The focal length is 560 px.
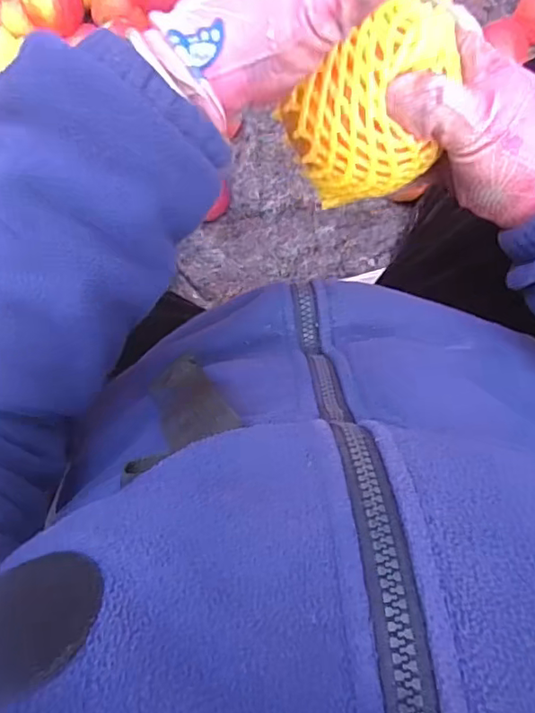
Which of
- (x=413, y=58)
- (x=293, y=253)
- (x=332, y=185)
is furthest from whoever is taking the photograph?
(x=293, y=253)

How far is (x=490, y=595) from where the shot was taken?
14.6 centimetres

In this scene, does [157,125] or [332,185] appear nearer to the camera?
[157,125]

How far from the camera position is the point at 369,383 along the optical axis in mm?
274

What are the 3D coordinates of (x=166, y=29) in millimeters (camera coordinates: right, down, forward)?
(-40, -130, 221)

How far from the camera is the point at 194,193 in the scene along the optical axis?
246 millimetres

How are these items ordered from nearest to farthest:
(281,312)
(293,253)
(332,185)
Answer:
(332,185) → (281,312) → (293,253)

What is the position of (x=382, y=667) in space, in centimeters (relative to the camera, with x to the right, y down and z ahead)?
(2.8, 7.5, 13.8)

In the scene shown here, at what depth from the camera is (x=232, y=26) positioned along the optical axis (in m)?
0.216

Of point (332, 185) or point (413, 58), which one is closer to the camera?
point (413, 58)

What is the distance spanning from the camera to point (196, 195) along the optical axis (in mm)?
247

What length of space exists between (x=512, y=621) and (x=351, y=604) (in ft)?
0.128

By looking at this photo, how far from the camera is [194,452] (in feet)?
0.691

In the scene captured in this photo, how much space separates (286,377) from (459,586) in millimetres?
147

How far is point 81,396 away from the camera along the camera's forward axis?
10.33 inches

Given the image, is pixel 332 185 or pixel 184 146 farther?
pixel 332 185

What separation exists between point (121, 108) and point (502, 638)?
0.687ft

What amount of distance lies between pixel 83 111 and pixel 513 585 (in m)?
0.209

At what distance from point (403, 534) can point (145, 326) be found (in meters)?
0.313

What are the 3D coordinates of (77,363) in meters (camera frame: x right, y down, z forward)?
(-0.086, 0.003, 0.248)

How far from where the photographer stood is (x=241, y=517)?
168mm

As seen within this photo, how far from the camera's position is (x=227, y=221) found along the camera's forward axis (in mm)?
837
